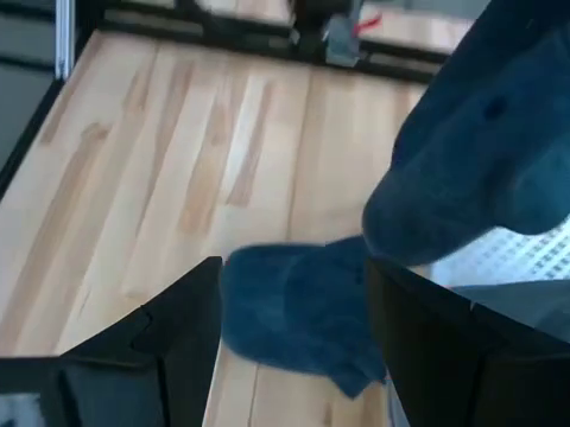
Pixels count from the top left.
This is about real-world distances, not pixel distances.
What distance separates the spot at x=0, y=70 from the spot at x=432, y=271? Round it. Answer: roughly 202cm
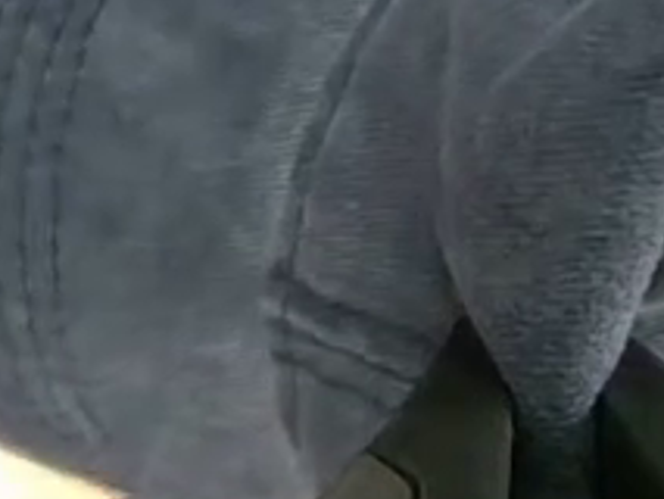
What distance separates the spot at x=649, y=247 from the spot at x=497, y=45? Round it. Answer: roughly 3cm
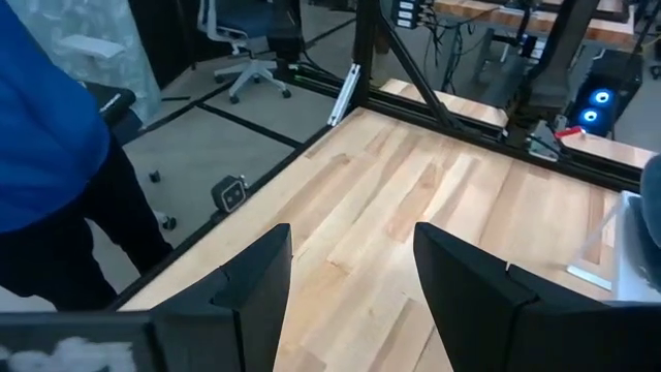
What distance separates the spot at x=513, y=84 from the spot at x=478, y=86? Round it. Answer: roughly 27cm
